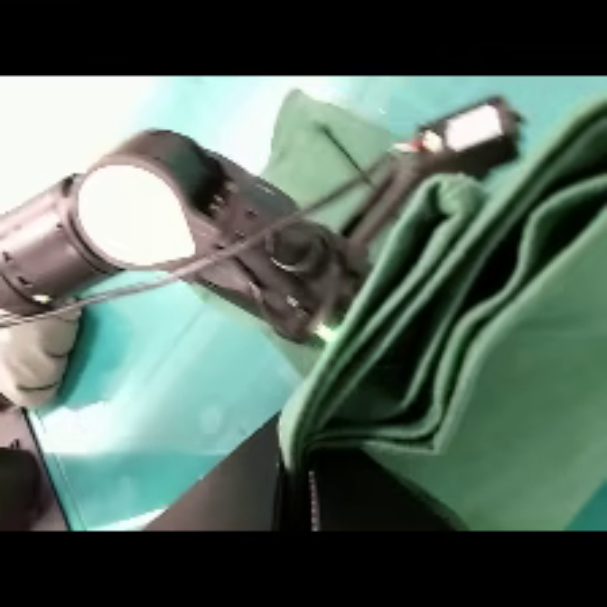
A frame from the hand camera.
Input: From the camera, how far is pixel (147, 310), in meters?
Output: Approximately 0.656 m
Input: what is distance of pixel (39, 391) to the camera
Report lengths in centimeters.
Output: Approximately 71.1 cm
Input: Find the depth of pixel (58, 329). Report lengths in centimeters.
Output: Approximately 68.0 cm
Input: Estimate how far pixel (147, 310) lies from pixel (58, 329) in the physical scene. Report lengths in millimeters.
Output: Approximately 107 mm
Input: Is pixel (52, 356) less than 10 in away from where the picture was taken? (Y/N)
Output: N
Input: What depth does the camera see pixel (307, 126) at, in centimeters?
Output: Approximately 53.3 cm
